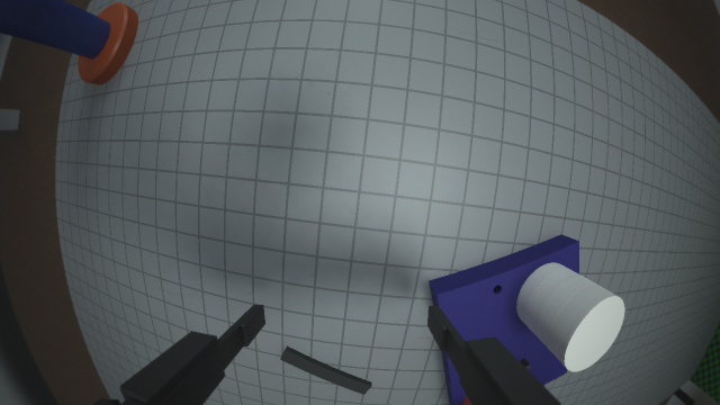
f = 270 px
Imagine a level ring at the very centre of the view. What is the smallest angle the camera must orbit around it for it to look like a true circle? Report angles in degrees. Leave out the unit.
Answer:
7
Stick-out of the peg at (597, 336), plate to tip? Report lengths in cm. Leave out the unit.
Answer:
6.3
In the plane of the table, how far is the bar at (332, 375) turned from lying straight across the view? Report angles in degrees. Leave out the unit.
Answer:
29
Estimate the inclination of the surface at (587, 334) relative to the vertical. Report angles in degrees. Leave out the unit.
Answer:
90
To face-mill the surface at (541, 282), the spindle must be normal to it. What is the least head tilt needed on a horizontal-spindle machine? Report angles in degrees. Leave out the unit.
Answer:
0
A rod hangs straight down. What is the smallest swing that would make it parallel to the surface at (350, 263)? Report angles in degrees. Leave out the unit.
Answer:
90
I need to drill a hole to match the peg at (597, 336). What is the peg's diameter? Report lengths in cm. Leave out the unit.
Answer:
5.2
